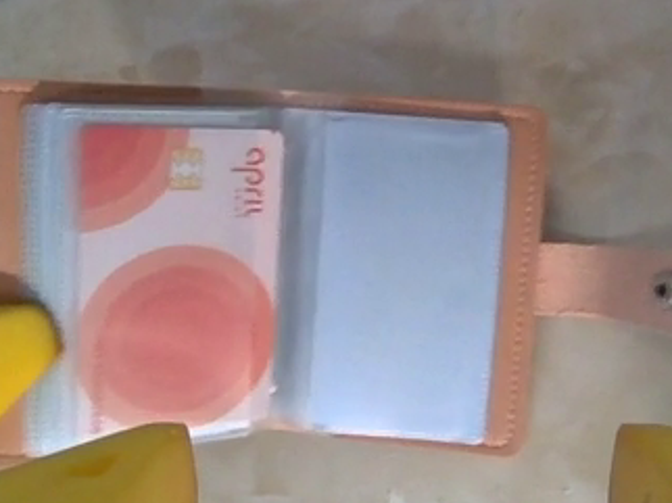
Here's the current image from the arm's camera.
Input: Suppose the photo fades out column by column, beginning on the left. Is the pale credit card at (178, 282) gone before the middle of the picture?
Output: yes
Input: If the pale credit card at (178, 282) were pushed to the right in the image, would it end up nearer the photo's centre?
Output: yes
